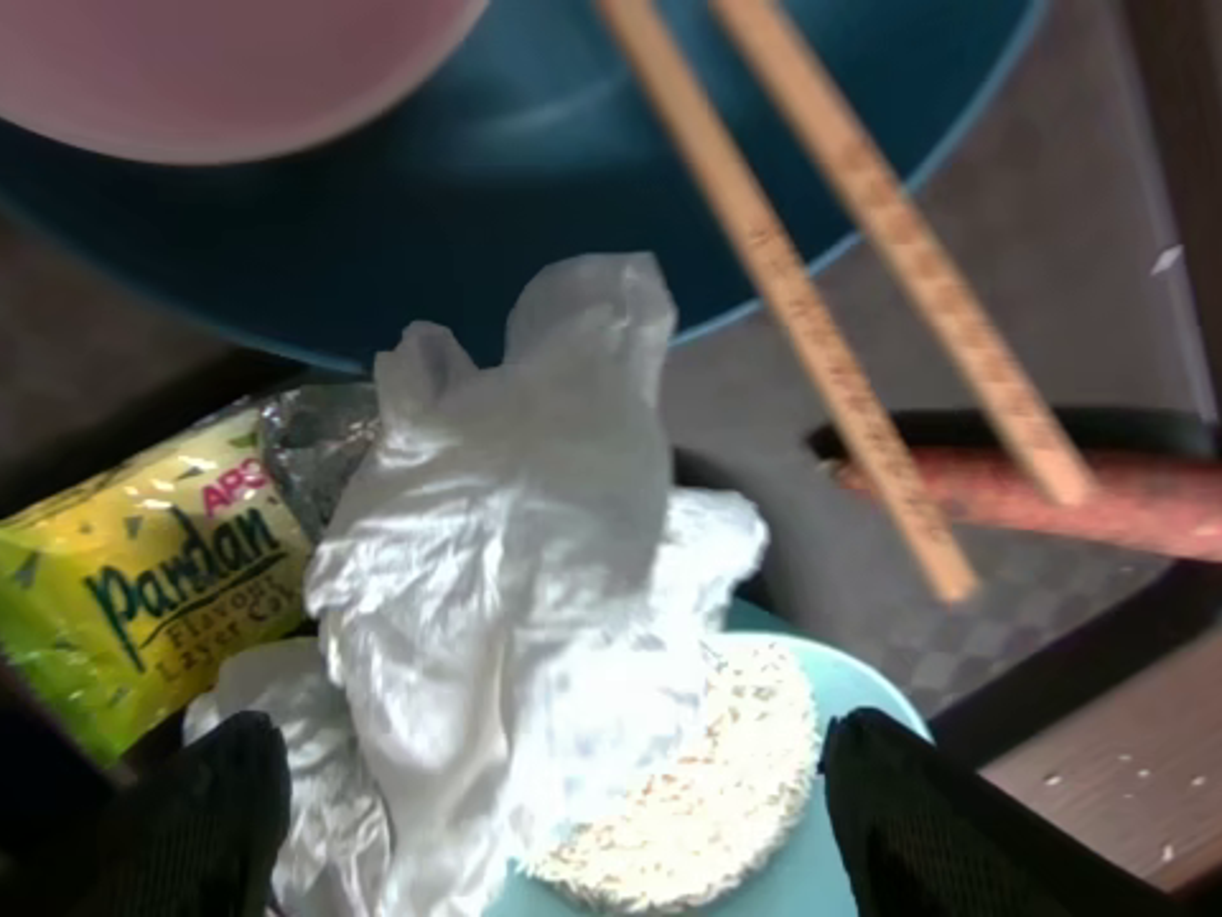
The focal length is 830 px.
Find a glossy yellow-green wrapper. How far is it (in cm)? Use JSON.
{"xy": [133, 576], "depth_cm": 18.0}
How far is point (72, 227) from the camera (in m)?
0.123
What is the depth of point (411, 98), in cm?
16.7
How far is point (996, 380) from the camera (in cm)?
13.7
